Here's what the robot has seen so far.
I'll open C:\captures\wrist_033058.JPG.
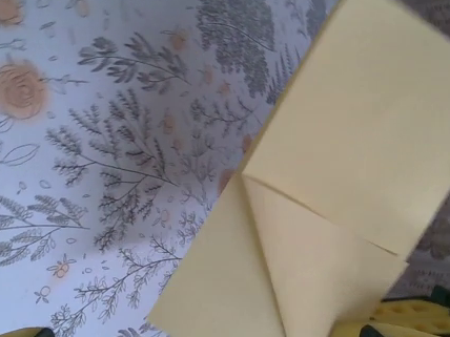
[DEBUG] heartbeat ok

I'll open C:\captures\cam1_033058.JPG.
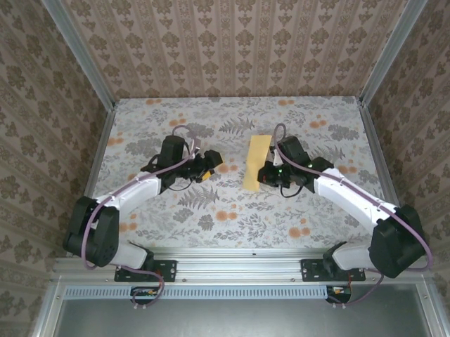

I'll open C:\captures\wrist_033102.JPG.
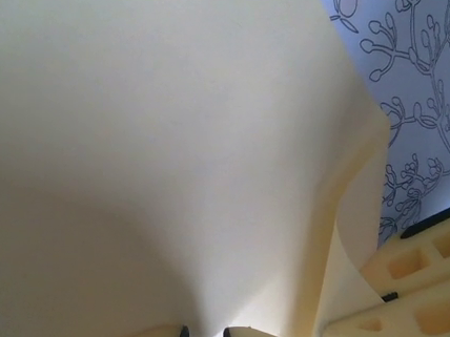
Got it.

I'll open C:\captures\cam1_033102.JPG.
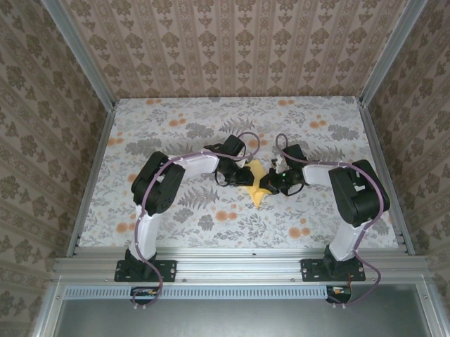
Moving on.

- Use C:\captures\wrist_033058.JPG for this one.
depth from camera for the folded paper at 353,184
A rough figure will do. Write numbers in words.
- eight inches
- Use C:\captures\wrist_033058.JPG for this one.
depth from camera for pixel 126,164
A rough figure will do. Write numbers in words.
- ten inches
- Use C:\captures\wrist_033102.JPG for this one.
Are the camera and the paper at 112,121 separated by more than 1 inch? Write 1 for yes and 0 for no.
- 1
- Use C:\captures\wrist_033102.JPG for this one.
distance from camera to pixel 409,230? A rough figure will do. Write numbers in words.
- five inches
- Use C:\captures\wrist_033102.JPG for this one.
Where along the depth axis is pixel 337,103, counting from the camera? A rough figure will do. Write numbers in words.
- four inches
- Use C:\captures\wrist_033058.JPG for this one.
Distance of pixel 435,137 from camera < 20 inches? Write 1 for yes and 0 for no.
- 1
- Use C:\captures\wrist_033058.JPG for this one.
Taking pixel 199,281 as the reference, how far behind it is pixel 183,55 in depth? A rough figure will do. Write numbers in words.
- five inches
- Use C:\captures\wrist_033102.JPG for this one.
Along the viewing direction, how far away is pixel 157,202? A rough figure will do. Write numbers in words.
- three inches
